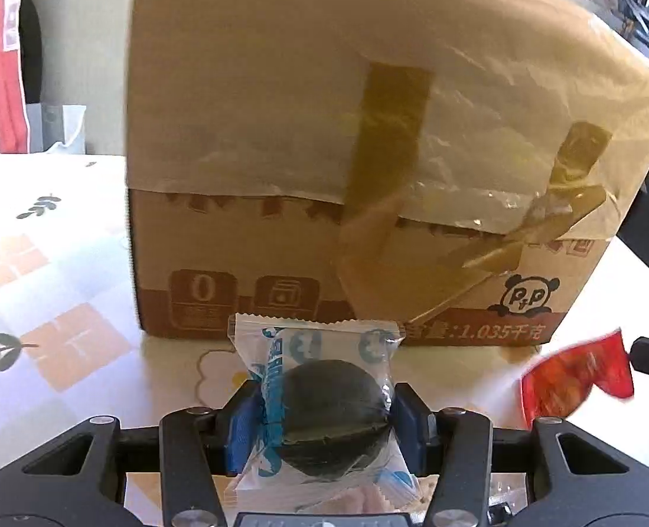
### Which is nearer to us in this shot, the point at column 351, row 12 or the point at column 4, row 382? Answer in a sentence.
Looking at the point at column 351, row 12 and the point at column 4, row 382, the camera sits closer to the point at column 351, row 12.

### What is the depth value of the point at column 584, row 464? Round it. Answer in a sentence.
The camera sees the point at column 584, row 464 at a depth of 7 centimeters.

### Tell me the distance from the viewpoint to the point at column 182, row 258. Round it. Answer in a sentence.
Looking through the camera, the point at column 182, row 258 is about 22 centimeters away.

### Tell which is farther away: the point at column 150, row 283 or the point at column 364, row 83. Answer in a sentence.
Checking the point at column 150, row 283 against the point at column 364, row 83, the farther from the camera turns out to be the point at column 150, row 283.

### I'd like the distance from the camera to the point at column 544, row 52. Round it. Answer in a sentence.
The point at column 544, row 52 is at a depth of 17 centimeters.

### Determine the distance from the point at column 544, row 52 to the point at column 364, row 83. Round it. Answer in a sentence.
The distance separating the point at column 544, row 52 and the point at column 364, row 83 is roughly 9 centimeters.

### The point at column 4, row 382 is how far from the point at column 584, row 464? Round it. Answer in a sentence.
In the real scene, the point at column 584, row 464 and the point at column 4, row 382 are separated by 27 centimeters, point to point.

